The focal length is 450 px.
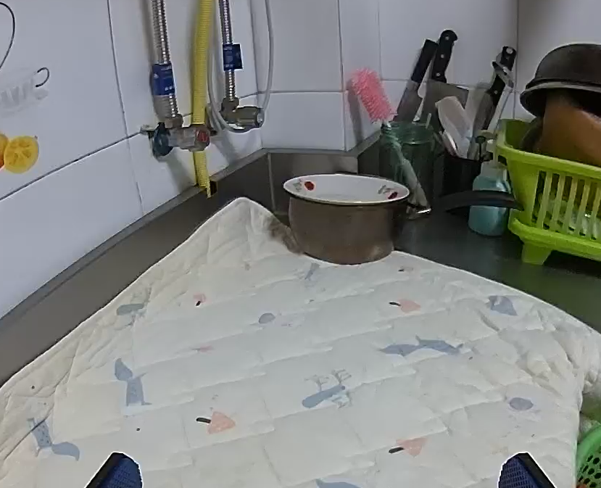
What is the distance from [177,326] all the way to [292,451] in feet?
0.789

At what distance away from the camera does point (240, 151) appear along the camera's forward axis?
769mm

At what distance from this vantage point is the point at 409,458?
331 millimetres

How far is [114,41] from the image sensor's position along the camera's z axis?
0.471 metres

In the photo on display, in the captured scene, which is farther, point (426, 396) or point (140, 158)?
point (140, 158)

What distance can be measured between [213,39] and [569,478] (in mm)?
696

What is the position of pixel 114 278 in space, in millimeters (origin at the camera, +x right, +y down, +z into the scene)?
(-221, 33, 498)

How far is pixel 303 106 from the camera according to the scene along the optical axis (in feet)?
2.504

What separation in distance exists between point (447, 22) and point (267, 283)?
2.085 feet

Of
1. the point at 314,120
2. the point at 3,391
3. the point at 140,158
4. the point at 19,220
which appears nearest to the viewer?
the point at 3,391

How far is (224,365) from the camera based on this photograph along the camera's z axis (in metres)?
0.456

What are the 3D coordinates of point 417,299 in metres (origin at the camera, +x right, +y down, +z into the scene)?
(0.147, 0.067, 0.544)

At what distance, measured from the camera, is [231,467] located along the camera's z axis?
337mm

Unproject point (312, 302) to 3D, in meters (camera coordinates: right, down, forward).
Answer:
(0.014, 0.073, 0.555)

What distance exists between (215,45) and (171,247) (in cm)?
31.0

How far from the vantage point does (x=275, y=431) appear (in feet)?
1.217

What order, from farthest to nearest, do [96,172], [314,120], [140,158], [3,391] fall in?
[314,120]
[140,158]
[96,172]
[3,391]

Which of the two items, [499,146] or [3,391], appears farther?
[499,146]

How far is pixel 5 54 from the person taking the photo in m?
0.344

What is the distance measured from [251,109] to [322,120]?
0.165 meters

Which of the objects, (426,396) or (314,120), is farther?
(314,120)

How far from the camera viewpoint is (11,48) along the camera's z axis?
34.8 centimetres

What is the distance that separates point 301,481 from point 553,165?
1.665ft
